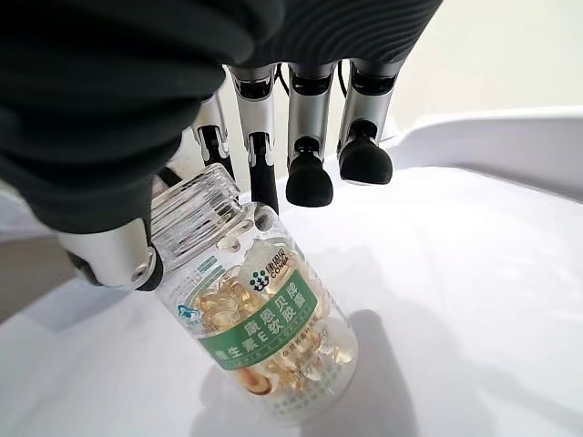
the bottle located at (265,338) distance to camera ... 8.2 centimeters
camera depth of point (311,119) ... 10.8 centimeters
range to point (291,285) ... 8.6 centimeters
3D dist point (24,167) to the bottle located at (265,338) ... 6.7 centimeters
point (289,298) camera depth ... 8.5 centimeters
point (24,167) z distance from camera ... 3.6 centimeters
lens-to-point (215,328) distance ... 7.9 centimeters
point (326,359) depth from viewpoint ... 9.4 centimeters
